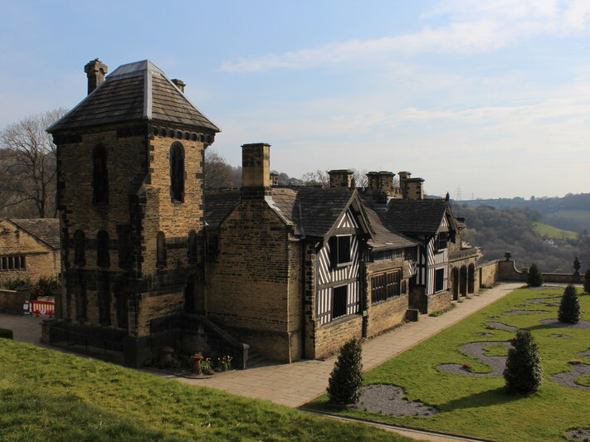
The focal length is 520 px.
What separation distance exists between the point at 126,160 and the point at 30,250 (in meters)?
20.2

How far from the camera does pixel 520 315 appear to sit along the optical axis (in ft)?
97.3

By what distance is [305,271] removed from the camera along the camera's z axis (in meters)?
20.3

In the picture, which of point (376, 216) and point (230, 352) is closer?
point (230, 352)

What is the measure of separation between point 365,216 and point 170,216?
27.9 feet

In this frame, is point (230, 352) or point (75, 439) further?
point (230, 352)

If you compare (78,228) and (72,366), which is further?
(78,228)

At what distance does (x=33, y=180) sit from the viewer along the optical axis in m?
51.5

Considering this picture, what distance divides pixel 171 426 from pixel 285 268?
9181 millimetres

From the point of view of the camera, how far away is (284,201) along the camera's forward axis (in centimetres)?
2136

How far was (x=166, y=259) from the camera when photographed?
65.0 ft

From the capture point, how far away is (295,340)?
19985 millimetres

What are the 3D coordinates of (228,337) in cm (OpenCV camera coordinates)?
(-250, 441, 1949)

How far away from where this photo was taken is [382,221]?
3080 centimetres

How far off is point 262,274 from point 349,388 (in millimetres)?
6512

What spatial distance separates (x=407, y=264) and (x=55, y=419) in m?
22.1

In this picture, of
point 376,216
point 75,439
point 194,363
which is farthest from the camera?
point 376,216

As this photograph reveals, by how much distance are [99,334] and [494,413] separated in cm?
1453

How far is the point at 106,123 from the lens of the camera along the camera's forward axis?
1957 centimetres

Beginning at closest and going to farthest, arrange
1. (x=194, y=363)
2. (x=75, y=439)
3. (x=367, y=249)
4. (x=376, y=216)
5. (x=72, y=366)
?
1. (x=75, y=439)
2. (x=72, y=366)
3. (x=194, y=363)
4. (x=367, y=249)
5. (x=376, y=216)

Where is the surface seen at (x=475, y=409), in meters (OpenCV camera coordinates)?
(5.07, 5.28, 14.53)

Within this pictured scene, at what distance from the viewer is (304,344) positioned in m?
20.4

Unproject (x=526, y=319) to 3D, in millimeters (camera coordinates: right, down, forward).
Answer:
(12635, 5390, 28305)
